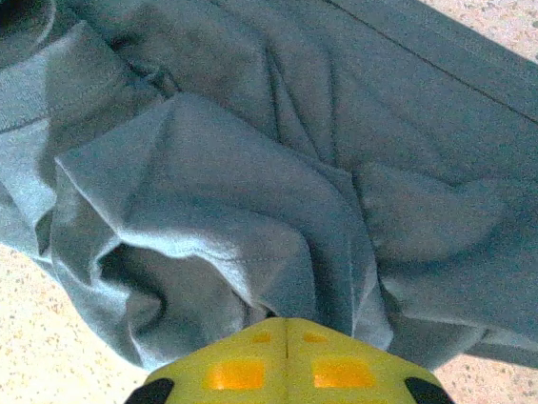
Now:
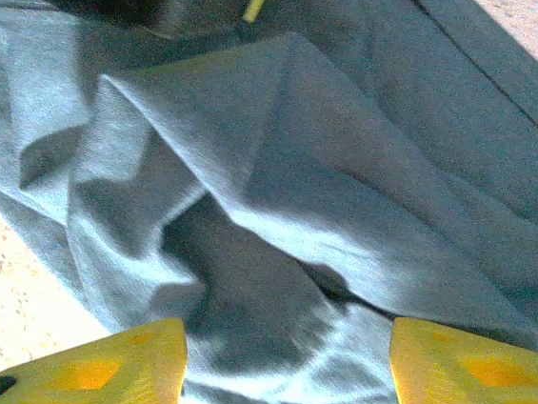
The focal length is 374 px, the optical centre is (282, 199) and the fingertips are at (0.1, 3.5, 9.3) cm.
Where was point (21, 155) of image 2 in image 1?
[35, 230]
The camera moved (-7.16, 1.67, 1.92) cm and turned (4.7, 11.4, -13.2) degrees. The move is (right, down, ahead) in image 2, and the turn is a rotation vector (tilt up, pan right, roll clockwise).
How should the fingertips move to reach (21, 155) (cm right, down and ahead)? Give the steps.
In image 1: (35, 230)
Lens distortion: small
Without the rotation = (35, 230) rotated by (-4.7, -11.4, 13.2) degrees = (-95, 192)
Parallax in x = -95 - 21 = -116 px
Pixels from centre = -95 - 282 = -377 px
Depth = (focal length * move right - pixels from centre * move ahead) / parallax = (374 * (-7.16) - (-377) * 1.92) / (-116) = (-2677.84 - (-723.84)) / (-116) = -1954 / (-116) = 16.8 cm
Right of the camera: about -11.9 cm
Down from the camera: about -2.0 cm
Offset = (right, down, depth) - fingertips = (-11.9, -2.0, 16.8) - (0.1, 3.5, 9.3) = (-12.0, -5.5, 7.5) cm
Between the fingers? no
